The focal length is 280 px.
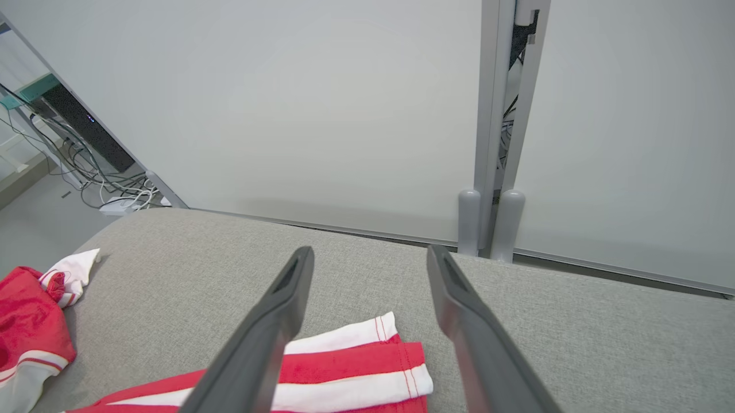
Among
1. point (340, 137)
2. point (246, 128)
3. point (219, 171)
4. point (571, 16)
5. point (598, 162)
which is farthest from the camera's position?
point (219, 171)

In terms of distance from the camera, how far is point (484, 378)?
0.06 m

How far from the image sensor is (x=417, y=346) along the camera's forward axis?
0.677 ft

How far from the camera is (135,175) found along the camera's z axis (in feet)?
4.54

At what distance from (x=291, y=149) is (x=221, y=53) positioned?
7.74 inches

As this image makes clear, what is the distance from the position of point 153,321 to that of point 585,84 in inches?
22.09

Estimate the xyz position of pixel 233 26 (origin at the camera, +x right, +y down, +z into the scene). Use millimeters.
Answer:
(-204, -309, 420)

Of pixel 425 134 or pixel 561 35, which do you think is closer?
pixel 561 35

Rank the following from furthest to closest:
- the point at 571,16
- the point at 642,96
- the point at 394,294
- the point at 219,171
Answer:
the point at 219,171 > the point at 642,96 > the point at 571,16 > the point at 394,294

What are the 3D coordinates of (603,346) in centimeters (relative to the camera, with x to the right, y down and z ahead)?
(17.3, 8.6, 20.1)

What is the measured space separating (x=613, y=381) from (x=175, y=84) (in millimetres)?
776

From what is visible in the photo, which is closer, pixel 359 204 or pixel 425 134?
pixel 425 134

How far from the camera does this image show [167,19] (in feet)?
1.47

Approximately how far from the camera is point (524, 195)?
481 mm

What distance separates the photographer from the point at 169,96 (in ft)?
1.94

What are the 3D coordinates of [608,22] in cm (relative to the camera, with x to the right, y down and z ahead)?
(25.1, -21.5, 27.8)

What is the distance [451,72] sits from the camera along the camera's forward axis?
14.42 inches

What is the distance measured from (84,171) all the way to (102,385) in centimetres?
159.0

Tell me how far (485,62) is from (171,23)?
501 millimetres

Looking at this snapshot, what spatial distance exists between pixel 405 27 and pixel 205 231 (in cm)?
38.1

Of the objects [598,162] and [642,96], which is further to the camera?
[598,162]

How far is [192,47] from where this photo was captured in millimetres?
476

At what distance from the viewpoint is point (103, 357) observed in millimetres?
279
